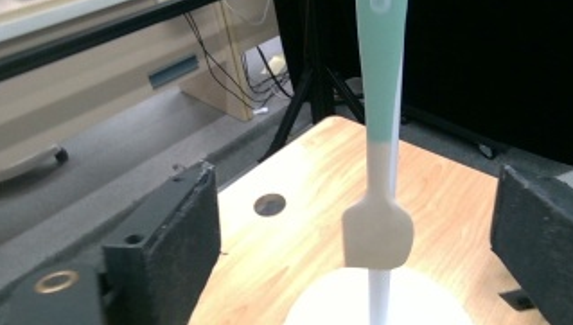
Range to the spatula at 379,121 in meters? Round it. Answer: 0.2 meters
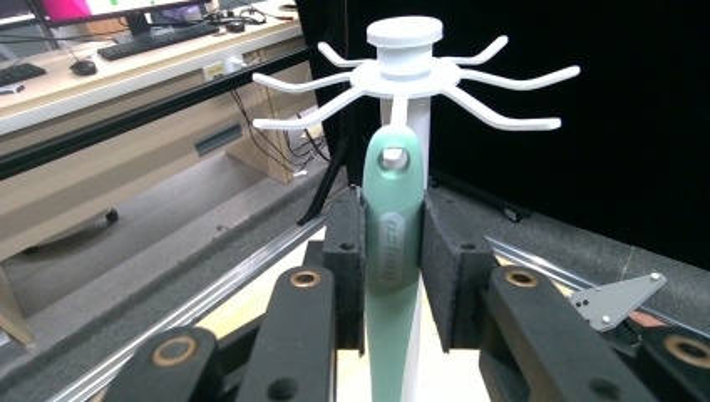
Range to the keyboard at 158,37 in meters? Round it. Answer: 1.4 meters
